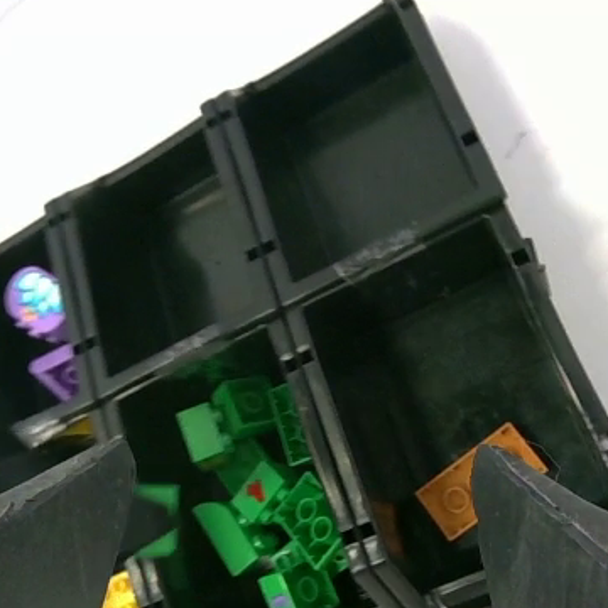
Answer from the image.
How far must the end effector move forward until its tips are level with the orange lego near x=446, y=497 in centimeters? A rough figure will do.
9 centimeters
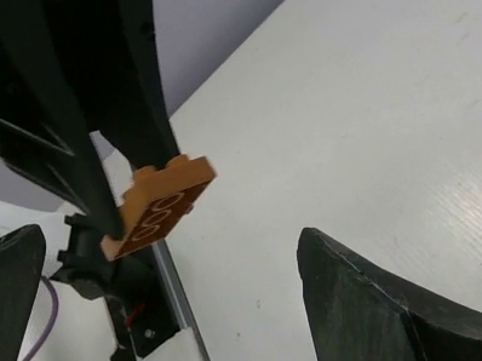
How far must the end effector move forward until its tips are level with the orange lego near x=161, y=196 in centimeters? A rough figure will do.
2 centimeters
